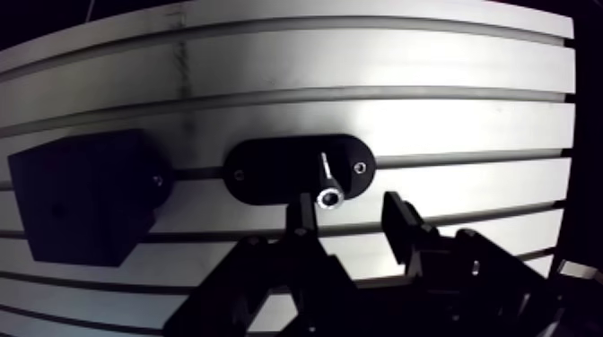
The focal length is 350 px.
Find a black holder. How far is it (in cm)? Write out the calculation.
Pixel: (269, 170)
Endpoints: (222, 171), (375, 171)
Span in pixels = 375 - 222 = 153 px
Physical span ≈ 10.4 cm
Distance from the camera = focal length · physical span / span in pixels = 350 · 10.4 / 153 = 23.8 cm
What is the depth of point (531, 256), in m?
0.270
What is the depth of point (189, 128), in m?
0.234
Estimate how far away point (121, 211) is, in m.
0.195
